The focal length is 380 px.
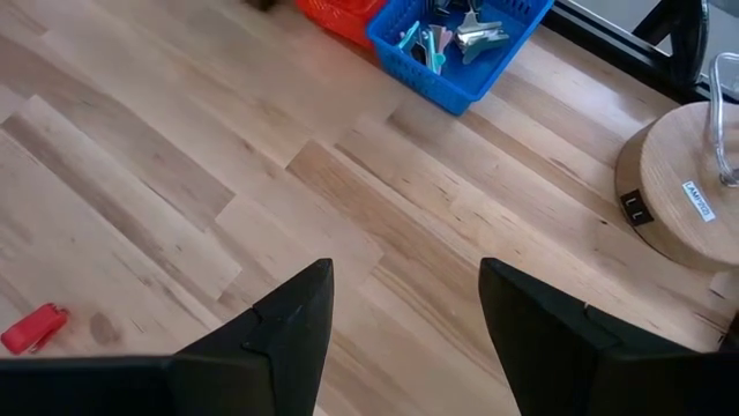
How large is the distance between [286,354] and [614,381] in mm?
53

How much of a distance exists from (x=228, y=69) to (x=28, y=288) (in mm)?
259

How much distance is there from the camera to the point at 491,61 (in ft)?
1.184

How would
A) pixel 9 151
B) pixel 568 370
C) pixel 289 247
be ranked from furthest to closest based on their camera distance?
pixel 9 151 → pixel 289 247 → pixel 568 370

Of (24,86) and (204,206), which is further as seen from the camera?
(24,86)

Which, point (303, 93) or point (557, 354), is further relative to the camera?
point (303, 93)

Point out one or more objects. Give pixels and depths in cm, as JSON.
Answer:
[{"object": "small label", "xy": [701, 199], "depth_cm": 29.2}]

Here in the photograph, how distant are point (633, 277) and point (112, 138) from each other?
1.583 ft

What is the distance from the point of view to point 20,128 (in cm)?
35.4

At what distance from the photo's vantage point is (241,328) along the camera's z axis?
67 millimetres

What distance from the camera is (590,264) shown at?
12.37 inches

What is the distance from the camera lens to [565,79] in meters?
0.359

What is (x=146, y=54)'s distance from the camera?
373 millimetres

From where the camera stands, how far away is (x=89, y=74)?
14.49 inches

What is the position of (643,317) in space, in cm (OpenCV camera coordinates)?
(21.8, 8.9, 30.3)

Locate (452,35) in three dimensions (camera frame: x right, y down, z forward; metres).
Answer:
(0.069, -0.157, 0.340)

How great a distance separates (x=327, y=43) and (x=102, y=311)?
12.41 inches

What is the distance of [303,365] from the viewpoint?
0.076 metres
